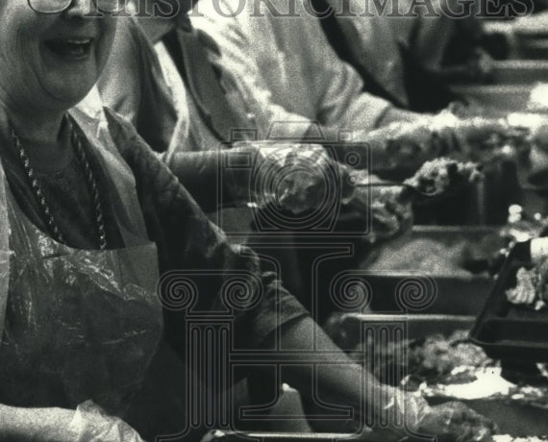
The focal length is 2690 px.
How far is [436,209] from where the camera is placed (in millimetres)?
4685

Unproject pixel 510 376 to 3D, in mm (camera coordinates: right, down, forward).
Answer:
(375, 246, 4266)

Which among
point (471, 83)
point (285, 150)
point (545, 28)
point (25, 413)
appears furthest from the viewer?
point (545, 28)

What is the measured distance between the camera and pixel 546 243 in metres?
4.92

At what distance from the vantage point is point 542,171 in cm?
569

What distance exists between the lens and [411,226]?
4.45m

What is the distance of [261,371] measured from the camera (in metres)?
3.90

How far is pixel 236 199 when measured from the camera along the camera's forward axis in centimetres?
392

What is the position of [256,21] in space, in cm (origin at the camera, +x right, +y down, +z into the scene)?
(-3, -32, 431)

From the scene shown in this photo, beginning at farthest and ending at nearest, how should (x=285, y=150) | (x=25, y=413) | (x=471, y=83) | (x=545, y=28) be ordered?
(x=545, y=28)
(x=471, y=83)
(x=285, y=150)
(x=25, y=413)

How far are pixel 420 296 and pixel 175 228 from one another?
669 mm

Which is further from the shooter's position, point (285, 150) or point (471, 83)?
point (471, 83)

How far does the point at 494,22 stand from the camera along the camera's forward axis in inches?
317

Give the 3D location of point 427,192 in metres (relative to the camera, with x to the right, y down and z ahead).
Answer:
(0.26, -0.05, 4.52)

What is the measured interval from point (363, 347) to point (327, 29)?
955 millimetres

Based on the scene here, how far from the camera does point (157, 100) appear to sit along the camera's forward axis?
12.7 feet

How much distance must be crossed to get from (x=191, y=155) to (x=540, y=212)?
1.62 metres

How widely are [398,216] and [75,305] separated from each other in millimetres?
915

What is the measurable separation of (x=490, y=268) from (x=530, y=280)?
4.8 inches

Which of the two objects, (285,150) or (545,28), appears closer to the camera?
(285,150)

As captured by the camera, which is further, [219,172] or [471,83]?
[471,83]

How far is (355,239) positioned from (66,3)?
2.81 feet

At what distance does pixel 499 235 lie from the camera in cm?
501
